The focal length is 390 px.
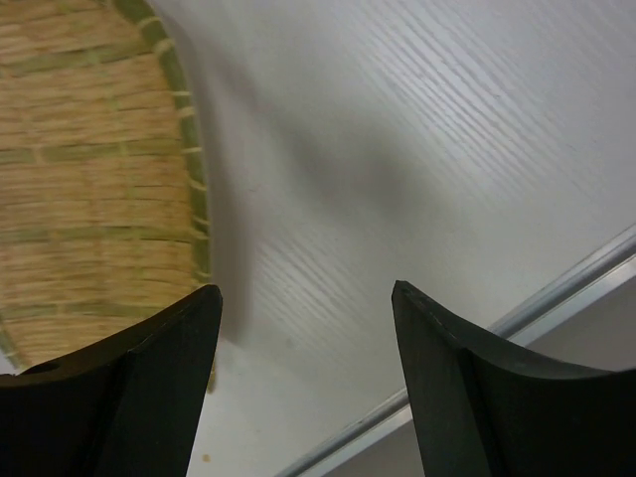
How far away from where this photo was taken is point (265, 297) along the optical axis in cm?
22.9

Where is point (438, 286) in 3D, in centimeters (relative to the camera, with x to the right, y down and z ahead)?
(6.4, 2.4, 21.0)

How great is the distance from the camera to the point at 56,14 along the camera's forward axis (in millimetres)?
180

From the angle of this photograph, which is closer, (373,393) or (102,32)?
(102,32)

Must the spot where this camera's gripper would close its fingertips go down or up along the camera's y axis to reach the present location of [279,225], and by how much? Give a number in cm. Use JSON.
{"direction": "up", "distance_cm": 2.8}

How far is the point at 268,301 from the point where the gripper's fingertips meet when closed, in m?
0.086

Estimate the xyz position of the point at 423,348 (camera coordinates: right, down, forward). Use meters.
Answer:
(0.028, 0.029, 0.106)

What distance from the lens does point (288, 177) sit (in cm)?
20.5

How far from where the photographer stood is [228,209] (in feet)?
0.709

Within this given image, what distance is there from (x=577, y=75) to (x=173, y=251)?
0.207m

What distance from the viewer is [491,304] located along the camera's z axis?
0.208 metres

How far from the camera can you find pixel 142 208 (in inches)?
8.23

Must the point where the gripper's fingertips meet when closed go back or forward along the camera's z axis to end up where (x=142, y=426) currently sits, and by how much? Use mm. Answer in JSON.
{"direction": "back", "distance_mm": 65}

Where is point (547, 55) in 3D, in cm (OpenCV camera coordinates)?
(9.9, -8.1, 16.9)

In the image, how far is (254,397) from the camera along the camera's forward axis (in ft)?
0.831

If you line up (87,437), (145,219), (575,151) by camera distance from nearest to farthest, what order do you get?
1. (87,437)
2. (575,151)
3. (145,219)

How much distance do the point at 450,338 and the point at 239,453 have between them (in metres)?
0.237

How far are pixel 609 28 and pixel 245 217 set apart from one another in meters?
0.186

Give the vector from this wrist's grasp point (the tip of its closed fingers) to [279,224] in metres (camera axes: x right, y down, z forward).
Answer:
(-0.017, -0.029, 0.065)

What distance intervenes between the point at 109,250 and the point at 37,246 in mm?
44

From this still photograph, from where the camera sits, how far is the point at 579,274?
0.204 m

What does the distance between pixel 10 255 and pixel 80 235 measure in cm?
4.6

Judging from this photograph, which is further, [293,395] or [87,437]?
[293,395]

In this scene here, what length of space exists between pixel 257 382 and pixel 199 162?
14.4 cm

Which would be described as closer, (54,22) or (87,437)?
(87,437)

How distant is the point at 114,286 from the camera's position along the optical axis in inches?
8.73

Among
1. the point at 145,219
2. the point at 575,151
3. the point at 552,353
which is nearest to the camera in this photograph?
the point at 575,151
